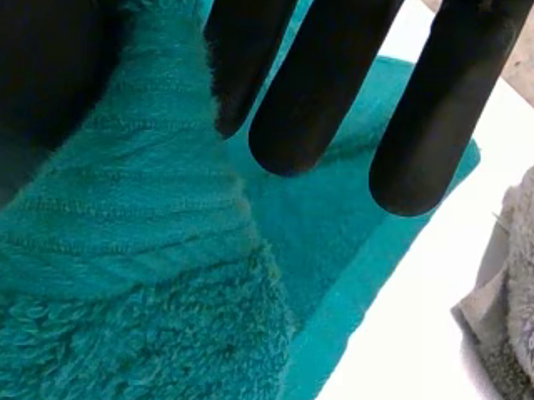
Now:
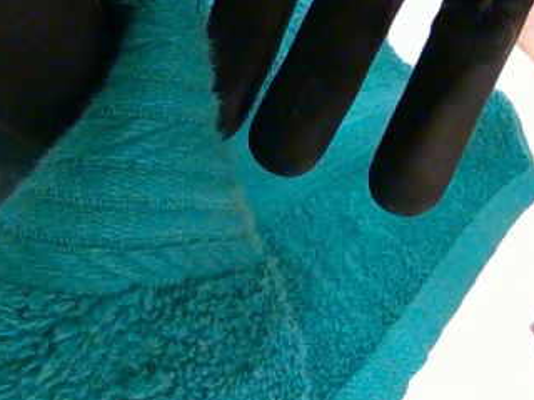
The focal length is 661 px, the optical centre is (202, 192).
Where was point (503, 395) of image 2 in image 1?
[418, 379]
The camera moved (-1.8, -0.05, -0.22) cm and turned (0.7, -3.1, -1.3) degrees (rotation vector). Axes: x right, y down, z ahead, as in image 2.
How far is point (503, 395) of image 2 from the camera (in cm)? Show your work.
Same point in image 1: (418, 379)
Lens distortion: small
Corrected for the turn = (418, 379) rotated by (-0.7, 3.1, 1.3) degrees = (455, 397)
Parallax in x = 455 − 503 = -48 px
Pixels from centre = 455 − 202 = 253 px
Depth = (focal length × move right − pixels from centre × move ahead) / parallax = (661 × (-1.8) − 253 × (-0.22)) / (-48) = (-1189.8 − (-55.66)) / (-48) = -1134.14 / (-48) = 23.6 cm
